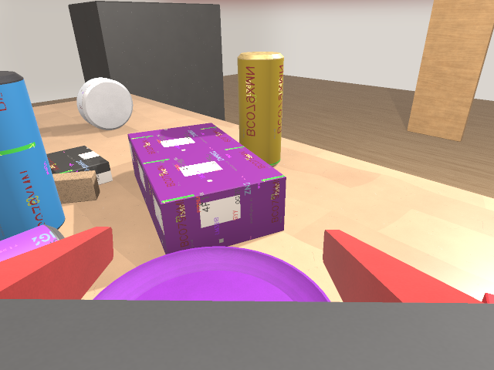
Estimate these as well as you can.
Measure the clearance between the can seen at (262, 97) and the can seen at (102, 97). about 25.7 cm
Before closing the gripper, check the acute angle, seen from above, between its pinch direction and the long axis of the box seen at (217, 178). about 66 degrees
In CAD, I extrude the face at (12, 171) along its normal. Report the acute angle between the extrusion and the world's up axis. about 90 degrees
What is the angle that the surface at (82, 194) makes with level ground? about 90 degrees
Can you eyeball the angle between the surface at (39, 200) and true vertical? about 0 degrees
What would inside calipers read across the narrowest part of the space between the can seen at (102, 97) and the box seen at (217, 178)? about 20.8 cm
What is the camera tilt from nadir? about 64 degrees
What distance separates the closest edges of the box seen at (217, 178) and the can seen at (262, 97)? about 2.7 cm
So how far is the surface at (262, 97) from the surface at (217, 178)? about 14.7 cm
